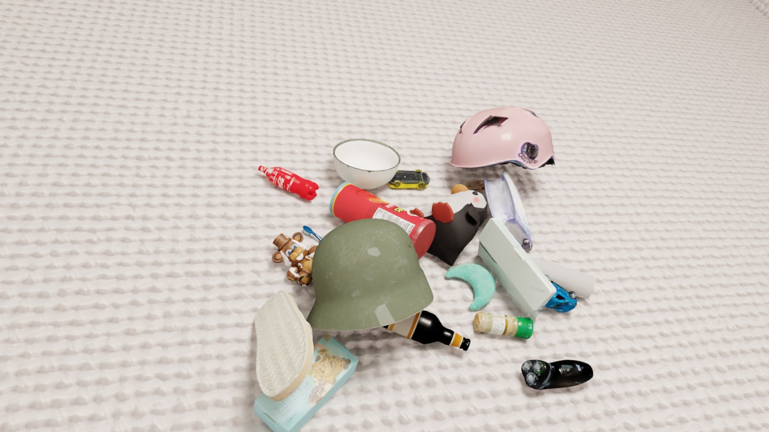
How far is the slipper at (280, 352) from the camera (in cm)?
89.3
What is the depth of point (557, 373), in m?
0.988
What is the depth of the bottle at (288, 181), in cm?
121.1
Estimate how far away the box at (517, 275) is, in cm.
110.4
